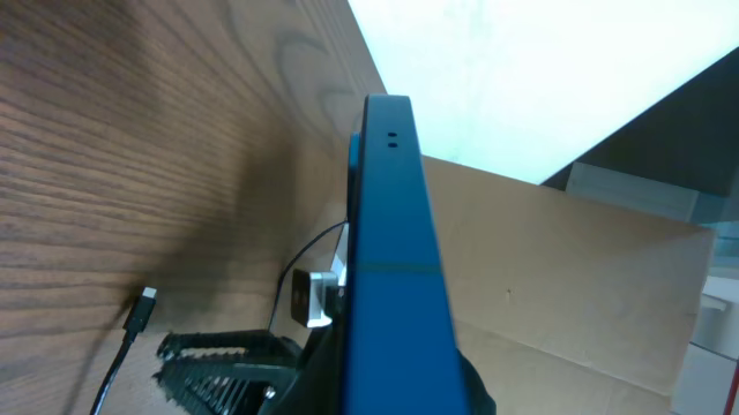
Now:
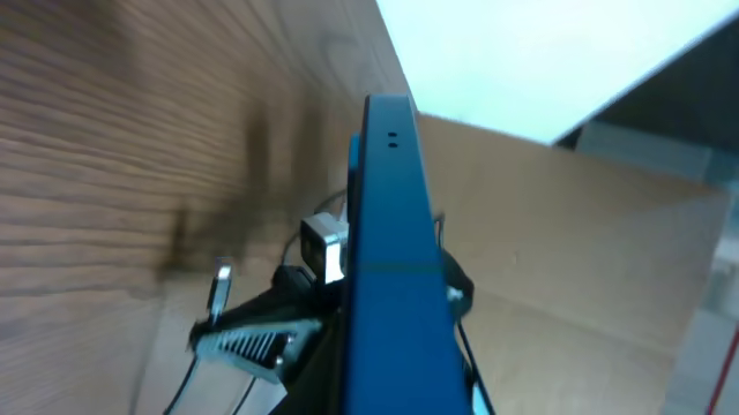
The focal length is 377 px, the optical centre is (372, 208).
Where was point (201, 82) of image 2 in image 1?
[210, 138]
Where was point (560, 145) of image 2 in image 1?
[550, 186]
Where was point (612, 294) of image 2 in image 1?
[605, 332]
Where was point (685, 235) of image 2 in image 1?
[673, 274]
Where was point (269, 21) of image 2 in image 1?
[273, 81]
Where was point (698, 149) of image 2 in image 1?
[681, 190]
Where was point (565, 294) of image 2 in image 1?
[558, 331]
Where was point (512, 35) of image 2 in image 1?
[497, 87]
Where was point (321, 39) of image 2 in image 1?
[320, 92]
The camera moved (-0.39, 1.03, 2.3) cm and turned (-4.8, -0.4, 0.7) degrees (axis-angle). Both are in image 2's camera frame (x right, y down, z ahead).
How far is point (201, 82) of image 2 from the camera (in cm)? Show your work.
Same point in image 1: (210, 138)
Lens distortion: small
With the camera's turn undone = (210, 138) rotated by (4.8, 0.4, -0.7) degrees = (209, 107)
Parallax in y = 107 - 82 = 25 px
Pixels from centre = 107 - 208 = -101 px
Depth = (focal length * move down - pixels from centre * move ahead) / parallax = (377 * 1.03 - (-101) * 2.3) / 25 = (388.31 - (-232.3)) / 25 = 620.61 / 25 = 24.8 cm
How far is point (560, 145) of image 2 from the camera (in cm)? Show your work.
Same point in image 1: (550, 186)
Lens distortion: small
With the camera's turn undone = (550, 186) rotated by (4.8, 0.4, -0.7) degrees = (554, 152)
Parallax in y = 152 - 145 = 7 px, too small to triangulate
Depth ≈ 94.5 cm
